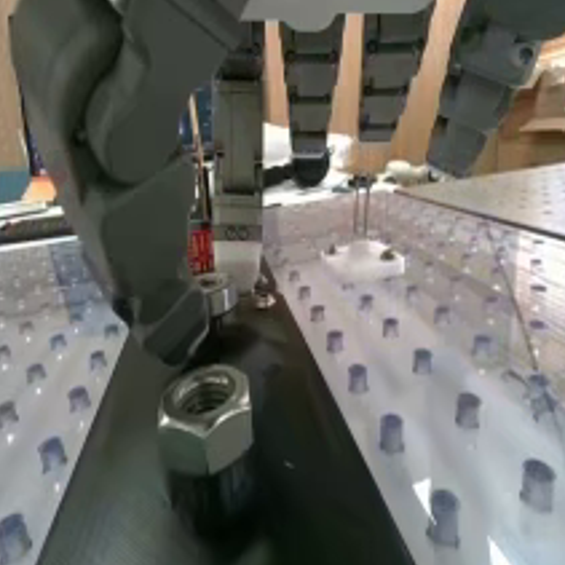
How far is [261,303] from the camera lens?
0.163 m

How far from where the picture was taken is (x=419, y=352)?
132 millimetres

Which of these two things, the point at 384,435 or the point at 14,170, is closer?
the point at 384,435

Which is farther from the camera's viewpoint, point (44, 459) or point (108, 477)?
point (44, 459)

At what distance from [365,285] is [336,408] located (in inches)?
3.93

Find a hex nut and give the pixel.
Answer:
[207,413]

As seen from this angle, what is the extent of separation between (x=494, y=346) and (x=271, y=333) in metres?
0.081

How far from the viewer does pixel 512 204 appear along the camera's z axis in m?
0.316

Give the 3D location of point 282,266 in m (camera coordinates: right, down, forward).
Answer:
(0.000, -0.008, 0.235)

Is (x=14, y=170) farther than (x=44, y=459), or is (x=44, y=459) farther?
(x=14, y=170)

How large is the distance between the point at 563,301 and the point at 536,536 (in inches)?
4.43

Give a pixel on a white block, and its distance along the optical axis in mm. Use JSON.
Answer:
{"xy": [362, 261], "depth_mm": 204}

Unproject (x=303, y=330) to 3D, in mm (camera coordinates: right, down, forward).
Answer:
(9, 16, 159)

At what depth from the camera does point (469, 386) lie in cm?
11.4

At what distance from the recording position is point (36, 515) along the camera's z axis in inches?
3.65

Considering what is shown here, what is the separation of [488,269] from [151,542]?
7.37 inches

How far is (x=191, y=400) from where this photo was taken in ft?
0.274

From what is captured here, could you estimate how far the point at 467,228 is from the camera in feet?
0.858

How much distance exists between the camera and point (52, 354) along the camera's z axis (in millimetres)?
166

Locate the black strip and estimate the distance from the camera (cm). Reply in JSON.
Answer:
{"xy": [303, 494], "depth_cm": 7.8}
